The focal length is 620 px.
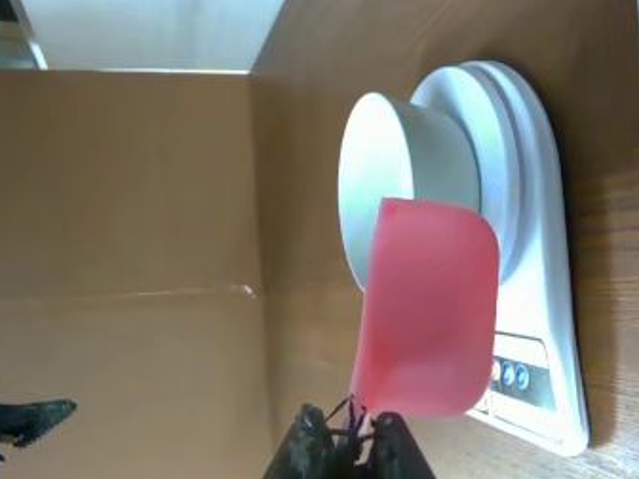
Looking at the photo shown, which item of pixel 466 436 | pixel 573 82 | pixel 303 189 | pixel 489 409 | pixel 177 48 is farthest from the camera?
pixel 177 48

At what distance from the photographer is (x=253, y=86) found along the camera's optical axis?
115.7 cm

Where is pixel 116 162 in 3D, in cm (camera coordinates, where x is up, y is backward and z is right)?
(13.9, -113.3, -36.2)

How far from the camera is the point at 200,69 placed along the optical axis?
1.164 meters

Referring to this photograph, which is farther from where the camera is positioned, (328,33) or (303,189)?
(303,189)

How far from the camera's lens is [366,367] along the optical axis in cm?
10.7

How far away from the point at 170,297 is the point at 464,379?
3.482 feet

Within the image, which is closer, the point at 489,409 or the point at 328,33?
the point at 489,409

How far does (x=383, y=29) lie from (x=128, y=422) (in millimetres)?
828

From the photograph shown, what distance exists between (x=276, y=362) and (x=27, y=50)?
2.327 ft

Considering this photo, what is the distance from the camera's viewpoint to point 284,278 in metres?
0.978

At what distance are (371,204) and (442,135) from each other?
0.317 ft

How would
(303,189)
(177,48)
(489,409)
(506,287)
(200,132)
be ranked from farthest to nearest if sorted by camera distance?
(200,132)
(177,48)
(303,189)
(489,409)
(506,287)

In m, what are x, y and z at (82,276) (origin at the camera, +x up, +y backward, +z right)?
(-0.063, -1.096, -0.405)

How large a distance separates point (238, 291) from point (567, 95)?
2.953 feet

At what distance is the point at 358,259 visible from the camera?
1.308ft

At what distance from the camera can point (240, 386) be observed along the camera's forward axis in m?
1.139

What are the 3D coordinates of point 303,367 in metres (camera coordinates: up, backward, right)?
(-0.183, -0.894, -0.021)

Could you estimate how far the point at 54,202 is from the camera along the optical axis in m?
1.101

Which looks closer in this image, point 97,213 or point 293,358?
point 293,358

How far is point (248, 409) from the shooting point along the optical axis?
1.138 meters

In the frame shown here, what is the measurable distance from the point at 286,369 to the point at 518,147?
754mm

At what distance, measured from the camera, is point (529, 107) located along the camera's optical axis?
0.316 metres
